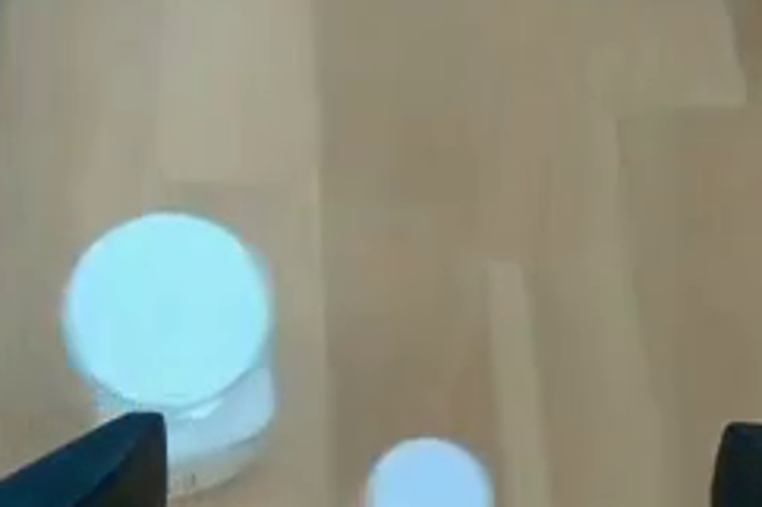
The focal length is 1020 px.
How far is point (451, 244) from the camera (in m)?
0.300
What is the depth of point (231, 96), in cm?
30.5
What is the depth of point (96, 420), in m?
0.267
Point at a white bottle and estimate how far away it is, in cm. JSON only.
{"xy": [165, 294], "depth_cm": 19.4}
